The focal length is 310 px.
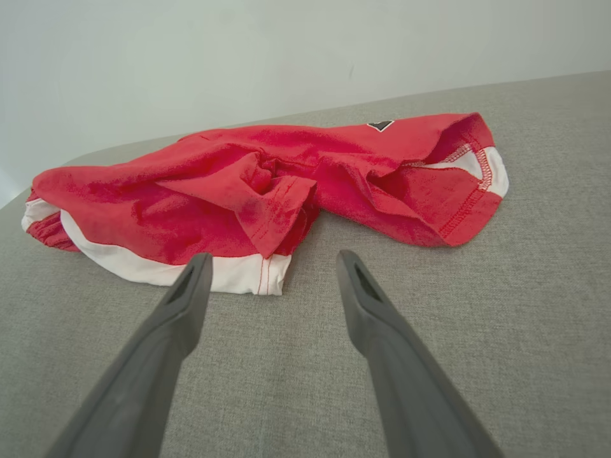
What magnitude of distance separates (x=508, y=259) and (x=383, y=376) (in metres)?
0.146

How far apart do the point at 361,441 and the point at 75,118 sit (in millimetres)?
892

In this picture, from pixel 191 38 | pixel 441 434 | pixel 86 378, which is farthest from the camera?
pixel 191 38

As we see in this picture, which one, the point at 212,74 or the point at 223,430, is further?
the point at 212,74

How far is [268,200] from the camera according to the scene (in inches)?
7.00

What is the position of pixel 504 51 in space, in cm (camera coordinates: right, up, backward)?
(29.6, 26.5, -49.5)

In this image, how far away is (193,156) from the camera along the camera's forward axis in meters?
0.230

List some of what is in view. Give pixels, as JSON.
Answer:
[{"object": "garment", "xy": [260, 184]}]

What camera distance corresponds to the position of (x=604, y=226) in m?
0.182

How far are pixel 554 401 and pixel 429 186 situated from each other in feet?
0.427

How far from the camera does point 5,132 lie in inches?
31.16

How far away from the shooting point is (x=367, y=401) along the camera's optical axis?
14.5 centimetres

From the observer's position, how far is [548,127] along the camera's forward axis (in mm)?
266

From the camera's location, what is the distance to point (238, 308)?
196 mm

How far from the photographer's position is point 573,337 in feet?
0.476

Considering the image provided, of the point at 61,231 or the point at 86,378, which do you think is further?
the point at 61,231

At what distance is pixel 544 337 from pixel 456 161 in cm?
12.9

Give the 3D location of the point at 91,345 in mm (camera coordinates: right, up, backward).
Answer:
(-151, -82, -204)
